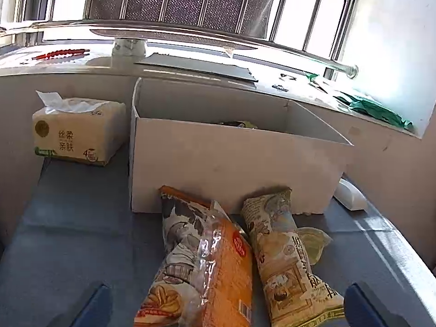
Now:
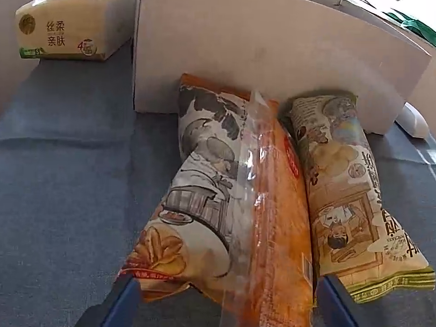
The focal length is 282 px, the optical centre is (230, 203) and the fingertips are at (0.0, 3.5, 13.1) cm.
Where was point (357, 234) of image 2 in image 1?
[292, 290]
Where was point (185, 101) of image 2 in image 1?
[168, 207]
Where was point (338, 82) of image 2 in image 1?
[278, 182]
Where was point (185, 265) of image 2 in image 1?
[179, 307]
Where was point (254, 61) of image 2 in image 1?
[214, 175]
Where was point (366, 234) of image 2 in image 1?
[298, 289]
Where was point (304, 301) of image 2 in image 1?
[238, 325]
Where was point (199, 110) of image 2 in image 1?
[179, 215]
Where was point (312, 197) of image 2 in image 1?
[261, 271]
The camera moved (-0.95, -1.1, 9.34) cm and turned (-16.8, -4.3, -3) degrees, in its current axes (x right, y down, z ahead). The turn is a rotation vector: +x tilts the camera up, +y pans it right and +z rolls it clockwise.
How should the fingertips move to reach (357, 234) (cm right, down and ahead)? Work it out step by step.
Match in image 1: (292, 290)
Lens distortion: too large to triangulate
Depth: about 14.6 cm
Right of the camera: about 7.2 cm
Down from the camera: about 1.8 cm
Offset = (right, down, depth) - fingertips = (7.2, 1.8, 14.6) - (0.0, 3.5, 13.1) = (7.2, -1.7, 1.5) cm
If I closed now, would that point be between the fingertips? no
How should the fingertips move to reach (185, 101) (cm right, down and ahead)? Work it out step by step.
Match in image 1: (168, 207)
Lens distortion: too large to triangulate
Depth: about 17.7 cm
Right of the camera: about -2.9 cm
Down from the camera: about -6.7 cm
Offset = (right, down, depth) - fingertips = (-2.9, -6.7, 17.7) - (0.0, 3.5, 13.1) = (-2.9, -10.2, 4.6) cm
If I closed now, would that point be between the fingertips? no
